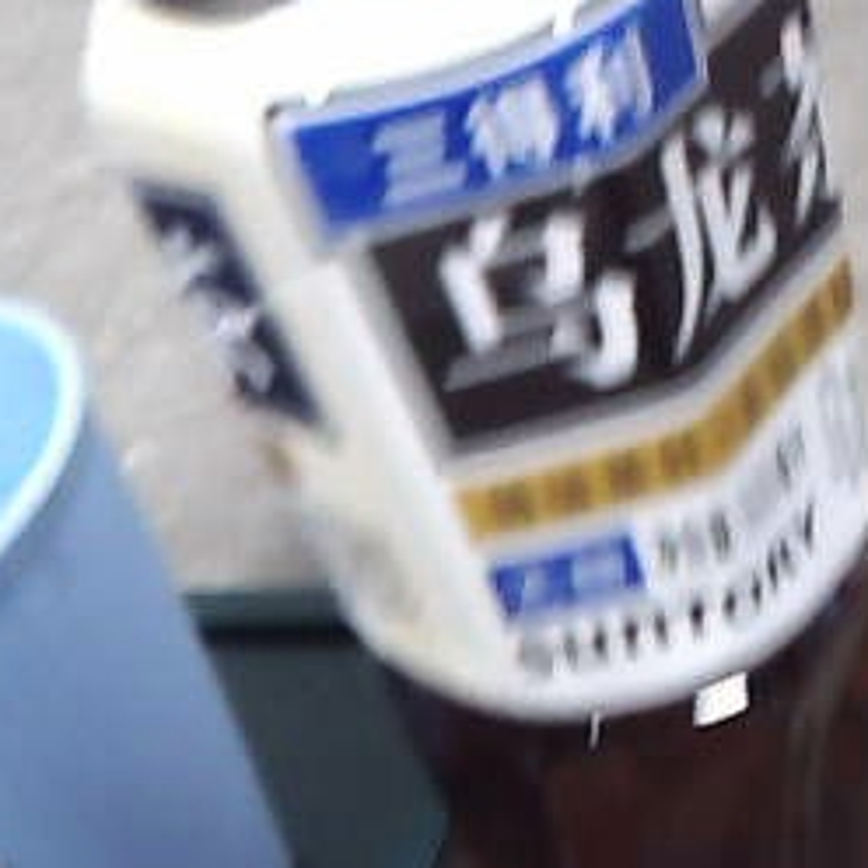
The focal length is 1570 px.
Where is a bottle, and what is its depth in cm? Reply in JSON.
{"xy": [456, 75], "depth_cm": 11.4}
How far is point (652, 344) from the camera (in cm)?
12.9
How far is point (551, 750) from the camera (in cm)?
16.3
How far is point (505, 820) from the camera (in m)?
0.182
